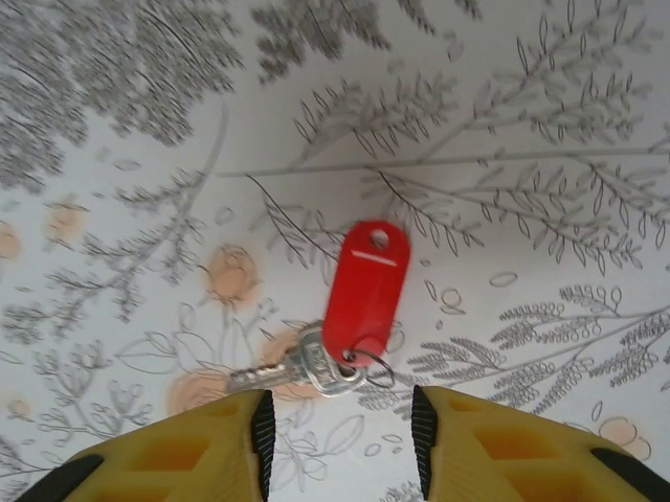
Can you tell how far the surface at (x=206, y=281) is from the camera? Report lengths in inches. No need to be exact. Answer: approximately 6 in
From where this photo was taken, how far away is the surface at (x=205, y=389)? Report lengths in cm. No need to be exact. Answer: approximately 15 cm
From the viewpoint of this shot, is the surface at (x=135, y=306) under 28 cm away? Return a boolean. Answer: true
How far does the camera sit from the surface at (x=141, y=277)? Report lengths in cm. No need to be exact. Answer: approximately 15 cm
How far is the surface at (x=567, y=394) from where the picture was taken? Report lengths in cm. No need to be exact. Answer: approximately 13 cm
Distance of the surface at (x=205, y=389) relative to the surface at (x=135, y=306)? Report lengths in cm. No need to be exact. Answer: approximately 4 cm
